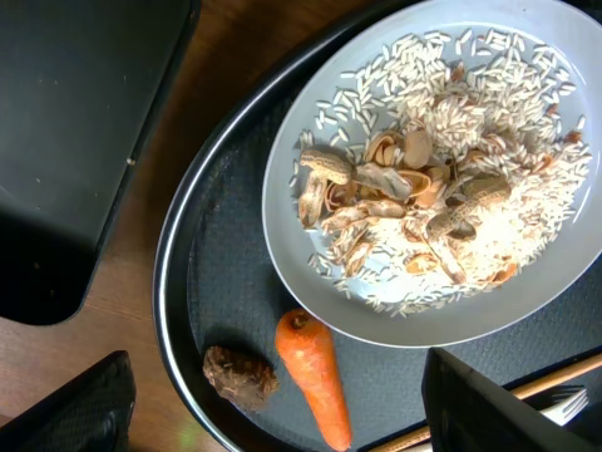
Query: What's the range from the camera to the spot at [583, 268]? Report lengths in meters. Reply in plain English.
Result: The depth of the spot at [583, 268] is 0.226 m.
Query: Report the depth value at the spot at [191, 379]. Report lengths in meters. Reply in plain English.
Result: Looking through the camera, the spot at [191, 379] is about 0.243 m away.
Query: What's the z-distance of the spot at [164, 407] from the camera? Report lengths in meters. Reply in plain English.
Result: The spot at [164, 407] is at a depth of 0.279 m.
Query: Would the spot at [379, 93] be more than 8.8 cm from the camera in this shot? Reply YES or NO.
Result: YES
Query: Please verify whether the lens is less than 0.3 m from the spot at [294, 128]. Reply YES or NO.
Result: YES
